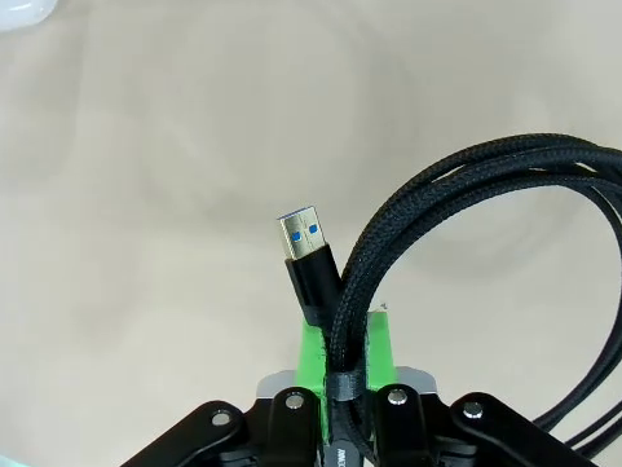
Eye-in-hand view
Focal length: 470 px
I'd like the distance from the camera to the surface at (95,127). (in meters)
0.267 meters
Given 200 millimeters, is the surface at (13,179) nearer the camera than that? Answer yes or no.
no
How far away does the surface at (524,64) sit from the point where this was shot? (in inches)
10.6 inches
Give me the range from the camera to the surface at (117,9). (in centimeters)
25.1 centimeters
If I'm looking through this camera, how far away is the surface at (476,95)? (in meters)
0.272 meters
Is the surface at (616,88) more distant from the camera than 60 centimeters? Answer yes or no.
no
